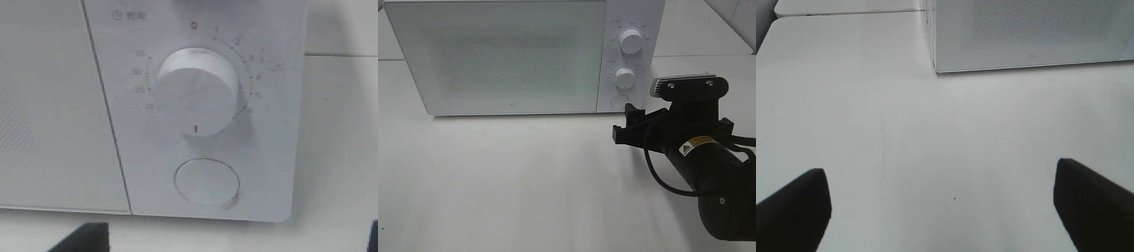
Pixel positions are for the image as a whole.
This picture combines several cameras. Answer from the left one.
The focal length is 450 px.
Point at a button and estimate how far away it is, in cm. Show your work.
Location: (208, 182)
Edges: (174, 175), (239, 189)
Size in the image = √((239 - 174)² + (189 - 175)²) = 66 px
Physical size ≈ 3.6 cm
Depth = focal length · physical size / size in the image = 450 · 3.6 / 66 = 24.5 cm
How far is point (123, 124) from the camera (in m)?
0.23
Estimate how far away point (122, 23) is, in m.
0.20
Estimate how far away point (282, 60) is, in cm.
19.9
